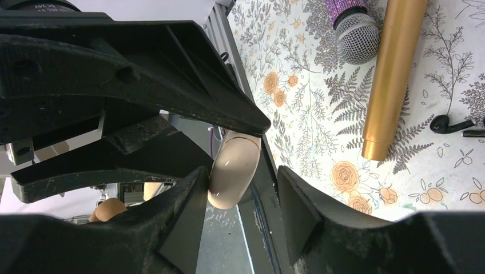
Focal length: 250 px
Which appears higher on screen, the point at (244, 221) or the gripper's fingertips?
The gripper's fingertips
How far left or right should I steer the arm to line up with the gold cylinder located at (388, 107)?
Right: 14.8 cm
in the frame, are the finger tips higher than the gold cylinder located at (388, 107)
No
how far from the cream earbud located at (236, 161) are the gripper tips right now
1.9 cm
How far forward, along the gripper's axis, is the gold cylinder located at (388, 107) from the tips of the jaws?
10.6 cm
